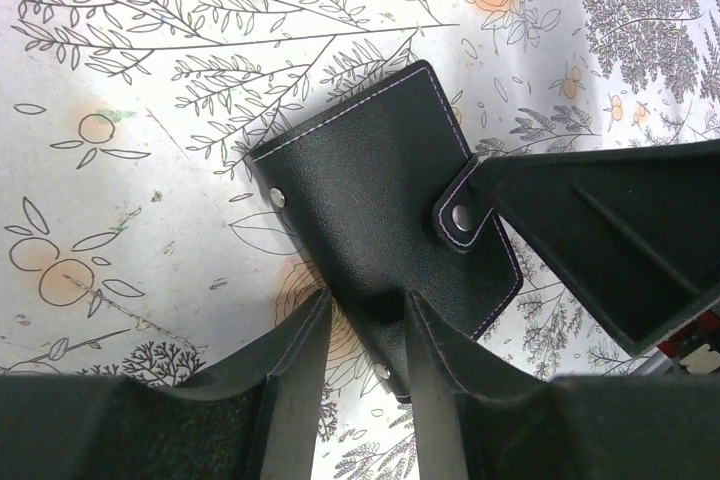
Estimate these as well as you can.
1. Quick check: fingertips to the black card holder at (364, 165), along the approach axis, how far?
~1.3in.
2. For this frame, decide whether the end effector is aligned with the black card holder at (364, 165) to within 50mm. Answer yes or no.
Yes.
